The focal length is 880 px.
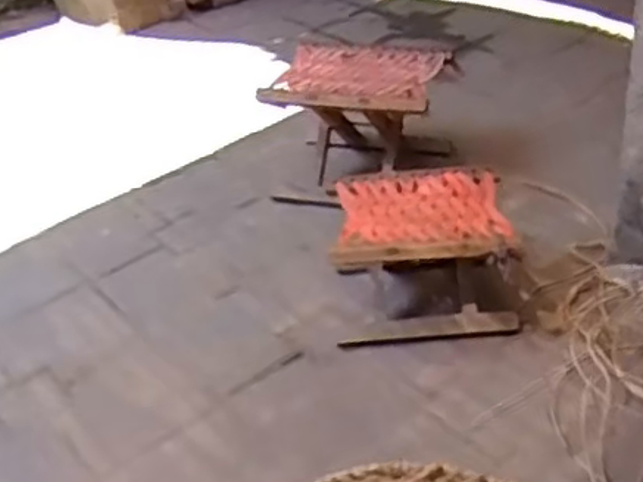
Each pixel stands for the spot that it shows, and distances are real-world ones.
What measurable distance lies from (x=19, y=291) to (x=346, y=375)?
622 millimetres

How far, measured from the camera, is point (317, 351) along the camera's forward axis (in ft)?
4.524

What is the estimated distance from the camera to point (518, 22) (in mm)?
2574

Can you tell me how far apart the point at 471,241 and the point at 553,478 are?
1.150ft

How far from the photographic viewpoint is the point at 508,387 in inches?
49.65

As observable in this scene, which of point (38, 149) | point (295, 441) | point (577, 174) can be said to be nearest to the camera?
point (295, 441)

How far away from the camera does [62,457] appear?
4.072 feet

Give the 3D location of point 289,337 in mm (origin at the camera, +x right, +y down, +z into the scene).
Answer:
(-52, 156, 1421)

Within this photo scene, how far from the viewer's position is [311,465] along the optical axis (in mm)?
1195

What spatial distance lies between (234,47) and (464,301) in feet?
4.548

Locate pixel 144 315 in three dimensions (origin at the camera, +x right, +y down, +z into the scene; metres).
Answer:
(-0.304, 0.128, 1.520)

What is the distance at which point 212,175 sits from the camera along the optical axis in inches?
74.84

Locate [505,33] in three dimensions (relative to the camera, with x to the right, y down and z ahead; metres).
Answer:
(0.540, -0.611, 2.548)

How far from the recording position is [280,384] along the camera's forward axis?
52.29 inches

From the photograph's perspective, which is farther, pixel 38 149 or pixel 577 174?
pixel 38 149

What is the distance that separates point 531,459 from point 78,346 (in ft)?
2.449

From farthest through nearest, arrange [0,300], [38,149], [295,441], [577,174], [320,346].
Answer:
[38,149]
[577,174]
[0,300]
[320,346]
[295,441]

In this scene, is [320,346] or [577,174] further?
[577,174]

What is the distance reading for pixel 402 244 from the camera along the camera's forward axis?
128.1 centimetres

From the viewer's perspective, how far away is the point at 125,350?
1.447 m

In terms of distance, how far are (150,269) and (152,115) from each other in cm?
71.7

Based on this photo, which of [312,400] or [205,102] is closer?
[312,400]

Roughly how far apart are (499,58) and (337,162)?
0.896 m
